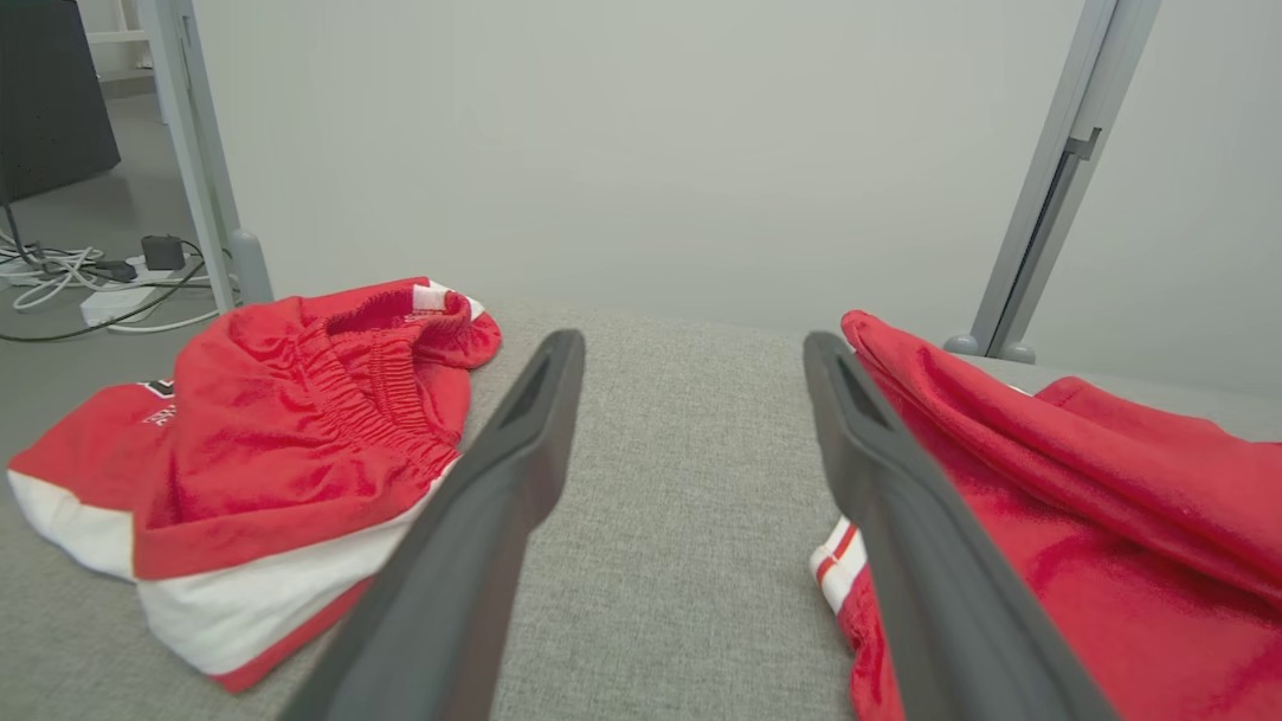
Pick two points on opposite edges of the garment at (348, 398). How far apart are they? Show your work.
Physical size ≈ 19.9 cm
Opposite edges: (126, 578), (472, 300)
Apparent size = √((472 - 126)² + (578 - 300)²) = 444 px
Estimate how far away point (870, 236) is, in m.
0.673
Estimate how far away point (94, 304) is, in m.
0.946
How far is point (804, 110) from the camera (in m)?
0.619
